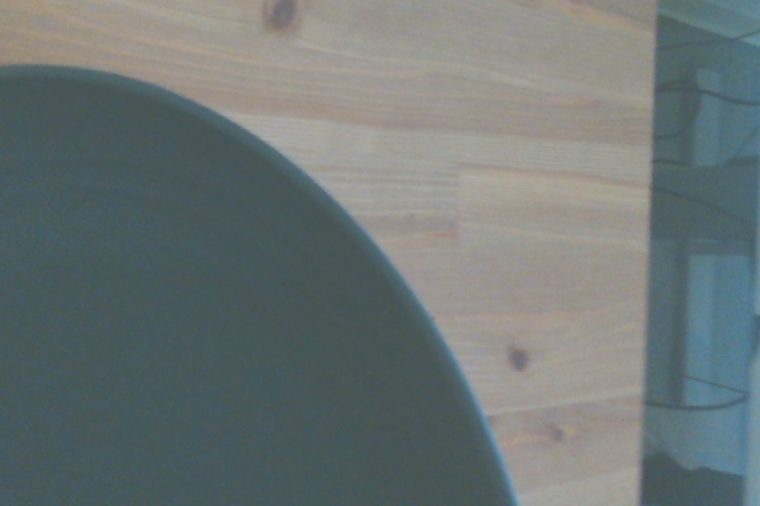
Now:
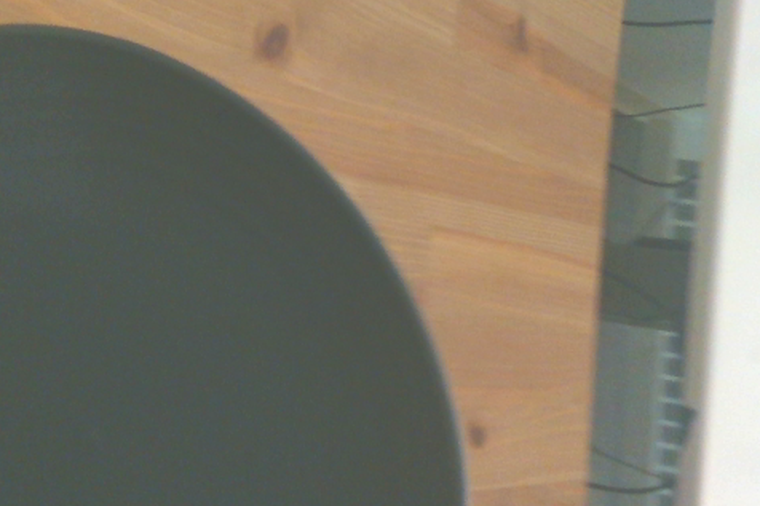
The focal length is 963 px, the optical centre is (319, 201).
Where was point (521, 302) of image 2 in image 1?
[567, 227]
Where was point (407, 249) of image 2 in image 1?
[434, 188]
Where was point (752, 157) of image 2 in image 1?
out of view
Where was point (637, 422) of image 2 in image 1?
out of view
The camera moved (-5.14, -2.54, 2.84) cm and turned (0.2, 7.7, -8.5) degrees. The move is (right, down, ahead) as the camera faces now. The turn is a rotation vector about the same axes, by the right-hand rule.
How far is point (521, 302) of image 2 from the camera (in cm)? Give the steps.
In image 1: (567, 227)
Lens distortion: small
With the camera's turn undone = (567, 227) rotated by (-0.2, -7.7, 8.5) degrees = (427, 256)
Disparity in x = 427 - 521 = -94 px
Pixels from centre = 427 - 319 = 108 px
Depth = (focal length · move right - pixels from centre · move ahead) / disparity = (963 · (-5.14) - 108 · 2.84) / (-94) = (-4949.82 - 306.72) / (-94) = -5256.54 / (-94) = 55.9 cm
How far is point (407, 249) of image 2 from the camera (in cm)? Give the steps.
In image 1: (434, 188)
Lens distortion: small
With the camera's turn undone = (434, 188) rotated by (-0.2, -7.7, 8.5) degrees = (305, 199)
Disparity in x = 305 - 407 = -102 px
Pixels from centre = 305 - 319 = -14 px
Depth = (focal length · move right - pixels from centre · move ahead) / disparity = (963 · (-5.14) - (-14) · 2.84) / (-102) = (-4949.82 - (-39.76)) / (-102) = -4910.06 / (-102) = 48.1 cm
